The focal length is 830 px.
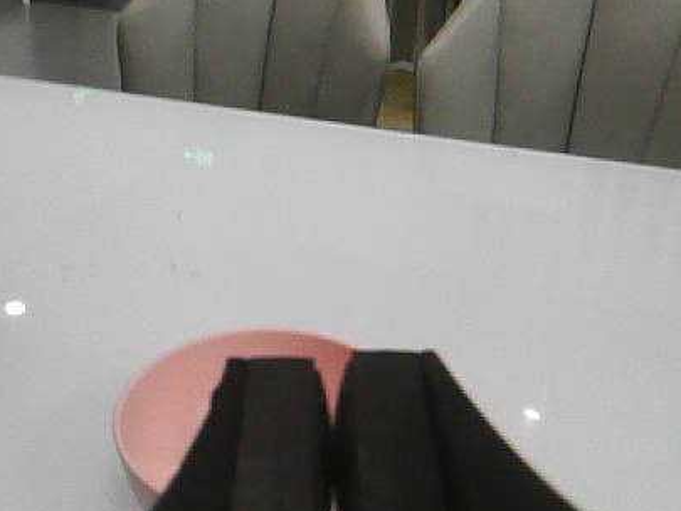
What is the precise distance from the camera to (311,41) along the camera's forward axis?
4.511 feet

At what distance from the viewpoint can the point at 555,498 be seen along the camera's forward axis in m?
0.084

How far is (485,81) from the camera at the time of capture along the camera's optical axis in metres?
1.269

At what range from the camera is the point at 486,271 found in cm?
64.3

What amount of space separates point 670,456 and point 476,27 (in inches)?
35.64

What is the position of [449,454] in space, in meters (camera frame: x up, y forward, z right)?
(-0.021, 0.090, 0.011)

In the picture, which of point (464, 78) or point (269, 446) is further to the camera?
point (464, 78)

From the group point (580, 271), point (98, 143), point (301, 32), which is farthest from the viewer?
point (301, 32)

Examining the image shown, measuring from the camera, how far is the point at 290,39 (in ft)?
4.596

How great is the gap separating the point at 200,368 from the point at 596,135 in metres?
0.989

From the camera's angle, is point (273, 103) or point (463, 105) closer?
point (463, 105)

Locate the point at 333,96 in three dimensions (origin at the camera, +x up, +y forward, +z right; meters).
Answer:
(0.262, 1.350, -0.011)

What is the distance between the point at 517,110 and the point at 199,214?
2.426 ft

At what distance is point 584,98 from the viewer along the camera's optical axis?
1279mm

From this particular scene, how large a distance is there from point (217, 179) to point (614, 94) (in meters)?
0.730

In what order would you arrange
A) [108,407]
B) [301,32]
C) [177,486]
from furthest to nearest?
[301,32], [108,407], [177,486]

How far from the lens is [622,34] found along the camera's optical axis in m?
1.237

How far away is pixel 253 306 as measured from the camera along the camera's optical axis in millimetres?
572

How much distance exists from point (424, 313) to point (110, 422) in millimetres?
228

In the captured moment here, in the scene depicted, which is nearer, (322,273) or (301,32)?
(322,273)

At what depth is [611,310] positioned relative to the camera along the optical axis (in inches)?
23.69

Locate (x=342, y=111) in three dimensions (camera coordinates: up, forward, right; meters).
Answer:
(0.234, 1.334, 0.003)

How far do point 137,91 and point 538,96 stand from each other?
0.668 m
